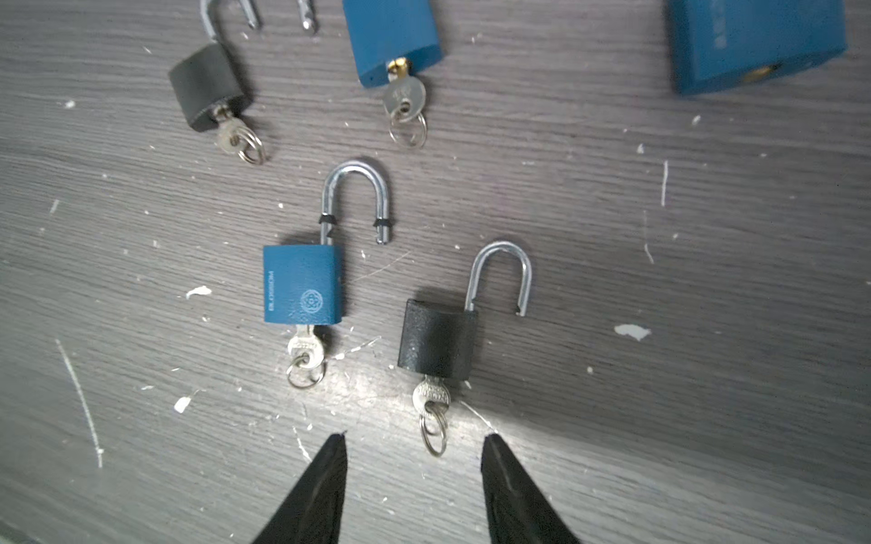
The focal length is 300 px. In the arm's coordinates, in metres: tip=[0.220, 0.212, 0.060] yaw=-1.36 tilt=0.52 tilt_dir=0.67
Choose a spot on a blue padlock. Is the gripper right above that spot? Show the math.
Blue padlock: pixel (739, 42)
Going straight down, the gripper lands at: (437, 392)
Gap right in the image ≈ 0.106 m
Gap up in the image ≈ 0.124 m
Image right, in the arm's axes = (cos(yaw), sin(yaw)) = (cos(-1.36), sin(-1.36)) = (0.209, -0.978)
Image up, in the arm's axes = (-sin(yaw), cos(yaw)) = (0.978, 0.209)
Move = gap right × image right + gap up × image up = 0.106 × (0.209, -0.978) + 0.124 × (0.978, 0.209) = (0.143, -0.078) m
New position = tip + move = (0.220, 0.212) + (0.143, -0.078) = (0.363, 0.134) m
Distance to move = √(0.143² + (-0.078)²) = 0.163 m
Lined up (within 0.02 m)? 0.163 ≥ 0.02, so no
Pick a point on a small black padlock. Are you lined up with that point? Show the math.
Small black padlock: pixel (437, 346)
Going straight down, the gripper lands at: (437, 392)
Gap right in the image ≈ 0.002 m
Gap up in the image ≈ 0.022 m
Image right, in the arm's axes = (cos(yaw), sin(yaw)) = (cos(-1.36), sin(-1.36)) = (0.209, -0.978)
Image up, in the arm's axes = (-sin(yaw), cos(yaw)) = (0.978, 0.209)
Move = gap right × image right + gap up × image up = 0.002 × (0.209, -0.978) + 0.022 × (0.978, 0.209) = (0.022, 0.003) m
New position = tip + move = (0.220, 0.212) + (0.022, 0.003) = (0.242, 0.215) m
Distance to move = √(0.022² + 0.003²) = 0.022 m
Lined up (within 0.02 m)? 0.022 ≥ 0.02, so no
